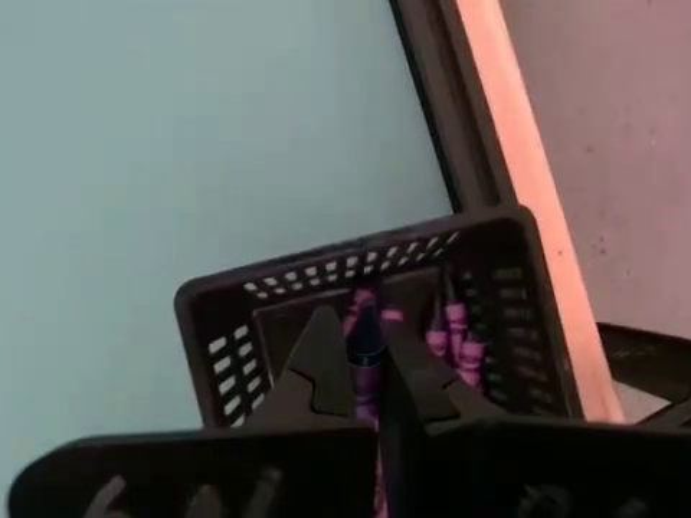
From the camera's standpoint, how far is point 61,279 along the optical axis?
18.5cm

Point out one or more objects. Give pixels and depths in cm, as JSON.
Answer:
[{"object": "dark purple crayon", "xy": [364, 343], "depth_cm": 9.2}]

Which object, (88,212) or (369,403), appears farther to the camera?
(88,212)

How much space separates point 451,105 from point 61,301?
17.9cm

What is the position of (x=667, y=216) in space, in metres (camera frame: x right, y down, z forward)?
(0.427, -0.056, 0.650)

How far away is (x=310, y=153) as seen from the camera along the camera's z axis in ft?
0.644

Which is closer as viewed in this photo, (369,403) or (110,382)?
(369,403)

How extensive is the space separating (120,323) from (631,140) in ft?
2.259

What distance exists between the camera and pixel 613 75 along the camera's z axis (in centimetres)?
64.6

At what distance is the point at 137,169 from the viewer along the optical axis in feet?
0.621

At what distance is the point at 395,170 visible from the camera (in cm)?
20.0

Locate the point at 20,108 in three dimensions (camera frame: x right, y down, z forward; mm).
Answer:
(-137, -64, 185)

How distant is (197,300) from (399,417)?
0.094 metres

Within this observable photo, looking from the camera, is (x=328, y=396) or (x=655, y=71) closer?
(x=328, y=396)

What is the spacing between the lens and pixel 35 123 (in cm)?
18.6

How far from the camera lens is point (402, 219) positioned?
0.656ft

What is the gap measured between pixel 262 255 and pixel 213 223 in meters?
0.024

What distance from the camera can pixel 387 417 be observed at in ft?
0.265
